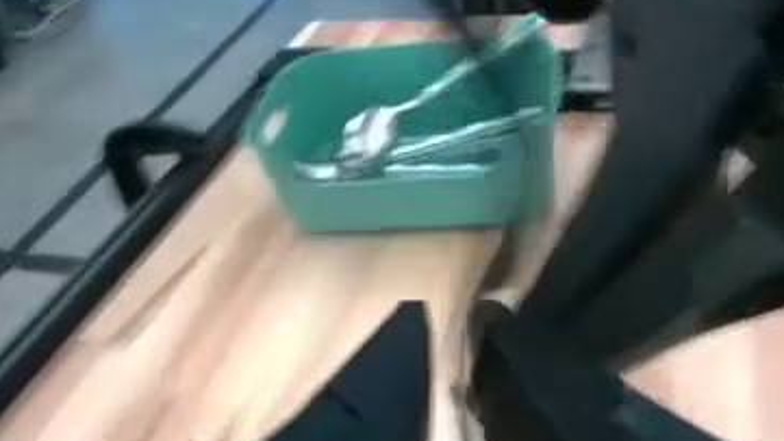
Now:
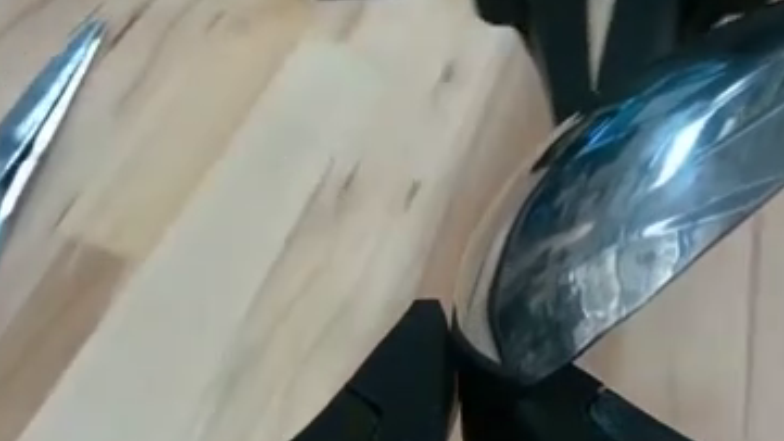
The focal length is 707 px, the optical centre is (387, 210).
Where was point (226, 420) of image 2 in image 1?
out of view
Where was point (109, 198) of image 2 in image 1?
out of view
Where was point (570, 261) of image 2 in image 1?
moved
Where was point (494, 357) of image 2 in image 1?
on the gripper
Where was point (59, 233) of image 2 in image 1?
out of view
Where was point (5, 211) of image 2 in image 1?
out of view
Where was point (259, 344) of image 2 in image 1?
out of view
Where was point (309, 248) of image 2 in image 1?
out of view
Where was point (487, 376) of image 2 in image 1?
on the gripper
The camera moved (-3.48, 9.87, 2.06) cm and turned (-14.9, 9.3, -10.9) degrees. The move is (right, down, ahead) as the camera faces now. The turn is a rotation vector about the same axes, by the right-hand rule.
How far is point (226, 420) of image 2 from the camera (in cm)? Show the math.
Same point in image 1: out of view, so can't triangulate
Depth by eye: about 22.5 cm
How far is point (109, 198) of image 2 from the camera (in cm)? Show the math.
Same point in image 1: out of view, so can't triangulate
Depth by eye: about 27.5 cm
